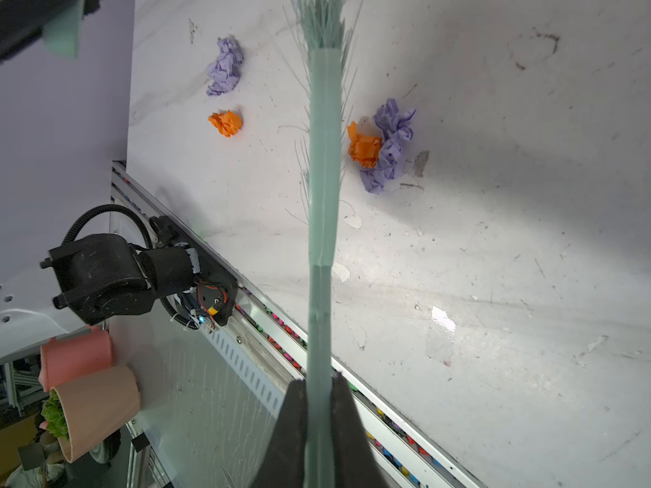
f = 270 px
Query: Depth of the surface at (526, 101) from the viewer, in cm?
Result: 16.9 cm.
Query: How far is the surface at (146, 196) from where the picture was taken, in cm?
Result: 46.7 cm.
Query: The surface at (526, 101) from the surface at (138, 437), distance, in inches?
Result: 33.4 in.
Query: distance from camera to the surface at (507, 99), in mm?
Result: 174 mm.
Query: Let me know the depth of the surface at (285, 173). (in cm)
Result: 28.2 cm.
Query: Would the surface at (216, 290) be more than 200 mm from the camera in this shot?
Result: Yes.
